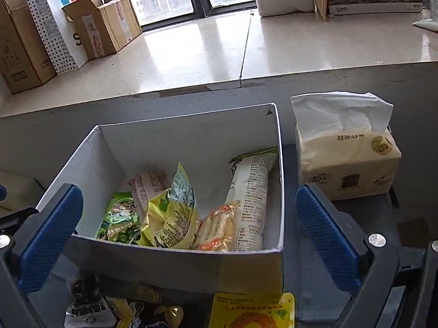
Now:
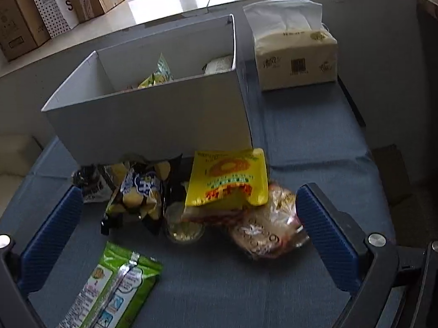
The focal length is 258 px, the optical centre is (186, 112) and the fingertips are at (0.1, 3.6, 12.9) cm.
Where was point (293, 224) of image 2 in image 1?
out of view
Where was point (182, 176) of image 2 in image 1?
[198, 324]
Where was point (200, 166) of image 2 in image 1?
[219, 316]
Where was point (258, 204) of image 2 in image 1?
out of view
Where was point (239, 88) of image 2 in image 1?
[282, 262]
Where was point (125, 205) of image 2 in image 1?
out of view
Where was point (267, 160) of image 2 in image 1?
[297, 312]
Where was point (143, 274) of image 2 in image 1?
out of view
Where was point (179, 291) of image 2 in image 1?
out of view
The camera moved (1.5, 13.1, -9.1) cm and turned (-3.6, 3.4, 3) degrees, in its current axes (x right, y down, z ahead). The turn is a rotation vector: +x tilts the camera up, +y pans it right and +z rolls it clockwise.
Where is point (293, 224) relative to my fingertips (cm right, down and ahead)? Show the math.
Match in image 1: out of view, so can't triangulate
Depth by eye ≈ 20.2 cm
Right of the camera ≈ 9.6 cm
Down from the camera ≈ 10.1 cm
From the fingertips = (right, down, depth) − fingertips = (9.6, 10.1, 20.2) − (0.1, 3.6, 12.9) = (9.5, 6.5, 7.3) cm
Between the fingers? no
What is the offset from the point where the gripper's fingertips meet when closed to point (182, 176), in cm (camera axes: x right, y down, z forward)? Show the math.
Match in image 1: (198, 324)
Lens distortion: too large to triangulate
Depth by eye ≈ 30.4 cm
Right of the camera ≈ -0.4 cm
Down from the camera ≈ 7.8 cm
From the fingertips = (right, down, depth) − fingertips = (-0.4, 7.8, 30.4) − (0.1, 3.6, 12.9) = (-0.5, 4.2, 17.5) cm
Between the fingers? no
